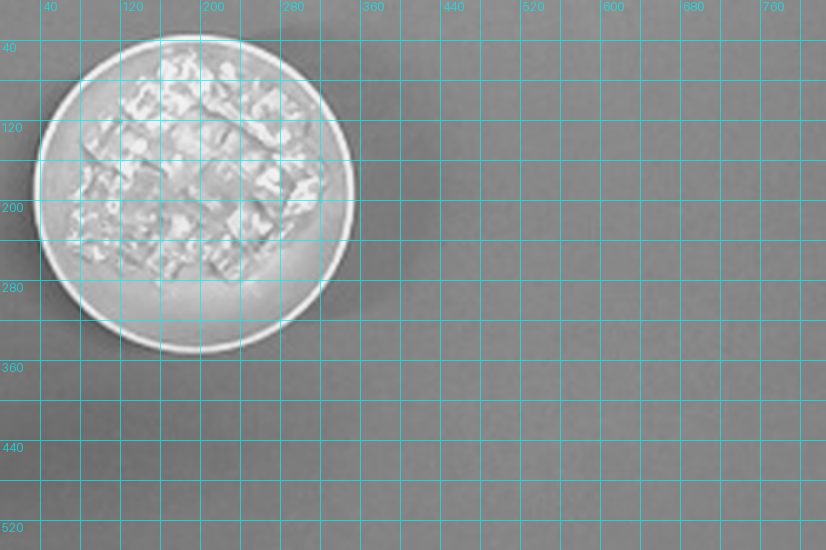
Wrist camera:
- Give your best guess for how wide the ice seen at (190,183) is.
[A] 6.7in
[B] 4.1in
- B
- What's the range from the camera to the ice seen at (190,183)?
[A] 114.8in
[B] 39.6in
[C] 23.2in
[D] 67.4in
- C
